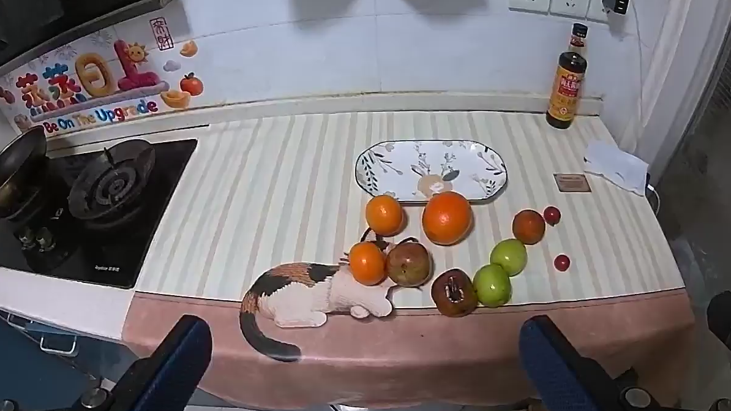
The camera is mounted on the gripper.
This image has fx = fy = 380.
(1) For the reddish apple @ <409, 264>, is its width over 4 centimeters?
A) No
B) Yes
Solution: B)
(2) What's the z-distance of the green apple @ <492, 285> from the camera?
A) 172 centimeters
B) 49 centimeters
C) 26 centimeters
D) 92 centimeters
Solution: B)
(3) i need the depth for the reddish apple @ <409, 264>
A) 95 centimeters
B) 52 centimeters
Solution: B)
